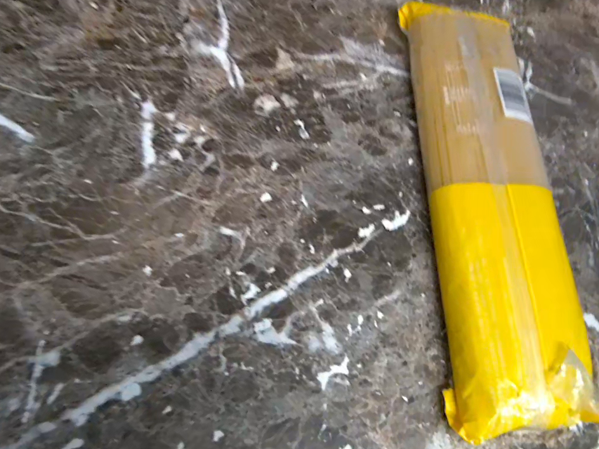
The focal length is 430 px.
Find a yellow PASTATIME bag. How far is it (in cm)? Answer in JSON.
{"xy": [517, 333], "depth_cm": 22.1}
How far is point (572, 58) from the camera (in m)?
0.370
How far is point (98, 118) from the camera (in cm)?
22.5
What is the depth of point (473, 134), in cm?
26.5
